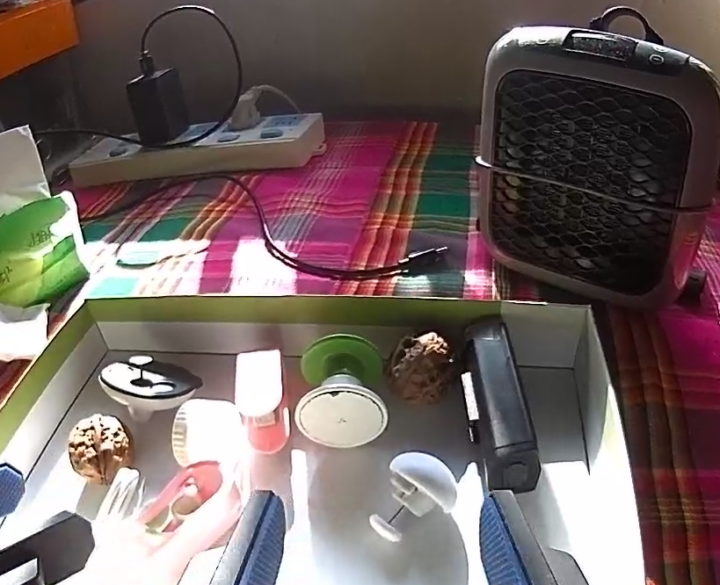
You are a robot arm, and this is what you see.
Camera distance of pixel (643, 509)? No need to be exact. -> 16 centimetres
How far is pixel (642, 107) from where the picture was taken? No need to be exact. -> 20 centimetres
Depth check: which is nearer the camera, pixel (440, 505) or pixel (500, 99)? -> Pixel (440, 505)
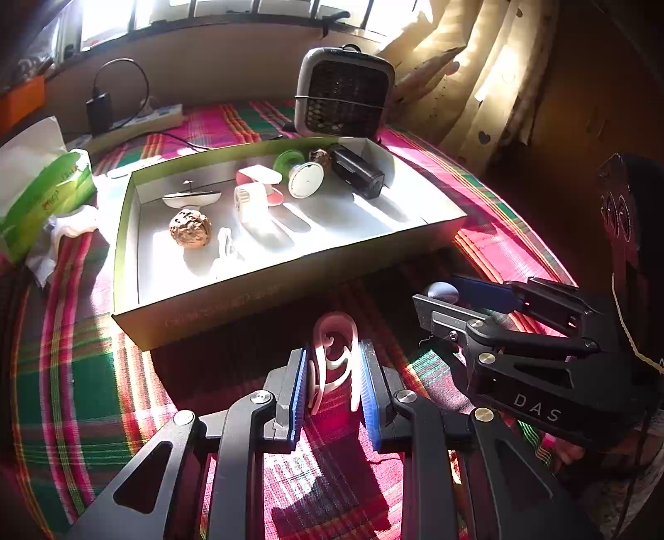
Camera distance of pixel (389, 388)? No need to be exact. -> 8 centimetres
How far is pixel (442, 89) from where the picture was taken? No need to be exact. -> 56 centimetres
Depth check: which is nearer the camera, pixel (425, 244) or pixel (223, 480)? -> Pixel (223, 480)
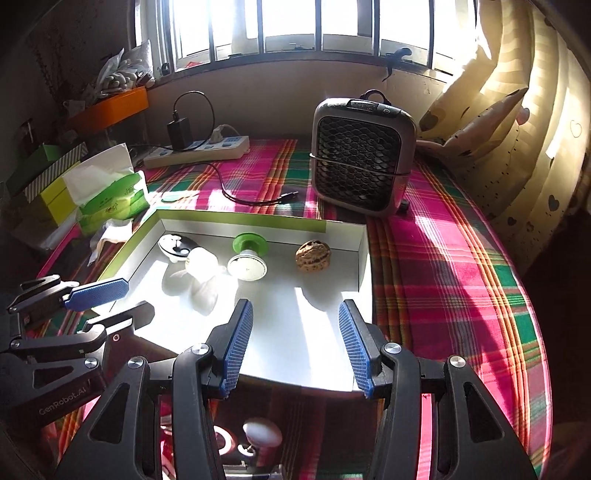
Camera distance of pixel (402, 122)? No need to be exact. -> 18 centimetres
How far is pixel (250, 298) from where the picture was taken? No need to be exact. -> 19 centimetres
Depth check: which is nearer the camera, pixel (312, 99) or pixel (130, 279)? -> Pixel (130, 279)
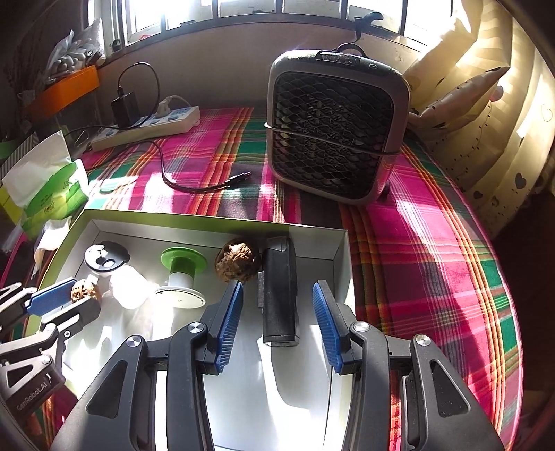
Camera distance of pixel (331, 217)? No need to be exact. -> 19 centimetres
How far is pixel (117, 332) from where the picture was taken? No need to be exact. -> 11 centimetres
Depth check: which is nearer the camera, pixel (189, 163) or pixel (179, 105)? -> Pixel (189, 163)
